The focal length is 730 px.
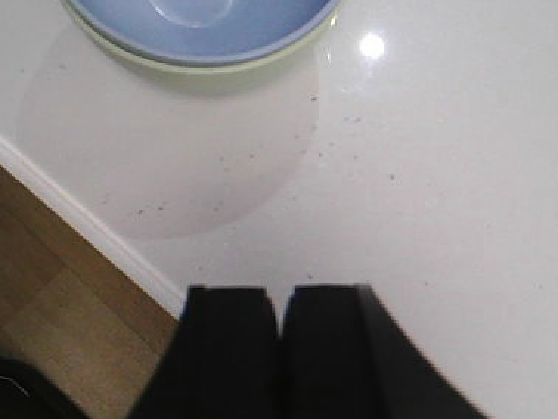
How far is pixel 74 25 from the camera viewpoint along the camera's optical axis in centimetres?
35.1

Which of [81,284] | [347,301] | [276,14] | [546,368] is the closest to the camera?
[347,301]

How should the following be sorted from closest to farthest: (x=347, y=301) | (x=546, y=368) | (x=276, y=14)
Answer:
(x=347, y=301), (x=546, y=368), (x=276, y=14)

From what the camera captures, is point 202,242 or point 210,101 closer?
point 202,242

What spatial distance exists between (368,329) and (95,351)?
3.735 ft

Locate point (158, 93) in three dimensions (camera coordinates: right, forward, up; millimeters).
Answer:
(-57, 342, 55)

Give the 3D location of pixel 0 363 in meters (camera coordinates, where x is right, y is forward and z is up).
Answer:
(-0.429, 1.145, -0.236)

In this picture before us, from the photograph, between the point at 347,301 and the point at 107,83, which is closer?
the point at 347,301

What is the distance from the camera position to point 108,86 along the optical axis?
1.119 feet

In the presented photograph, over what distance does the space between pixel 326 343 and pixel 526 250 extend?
0.813 feet

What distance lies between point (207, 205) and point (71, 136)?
0.235ft

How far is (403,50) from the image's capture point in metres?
0.357

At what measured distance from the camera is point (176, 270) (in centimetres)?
31.4

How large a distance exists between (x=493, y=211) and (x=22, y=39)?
23.7 centimetres

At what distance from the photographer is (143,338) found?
1.183 metres

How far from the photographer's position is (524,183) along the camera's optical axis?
0.337m

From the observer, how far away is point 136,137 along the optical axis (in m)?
0.334

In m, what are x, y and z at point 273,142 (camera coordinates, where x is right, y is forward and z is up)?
(-0.002, 0.337, 0.031)

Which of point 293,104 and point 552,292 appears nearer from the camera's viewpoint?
point 552,292

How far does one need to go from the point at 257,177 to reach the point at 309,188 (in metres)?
0.024

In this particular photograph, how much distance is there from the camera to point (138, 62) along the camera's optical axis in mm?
286

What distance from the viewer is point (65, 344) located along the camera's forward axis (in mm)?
1182

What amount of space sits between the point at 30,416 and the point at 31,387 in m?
0.089
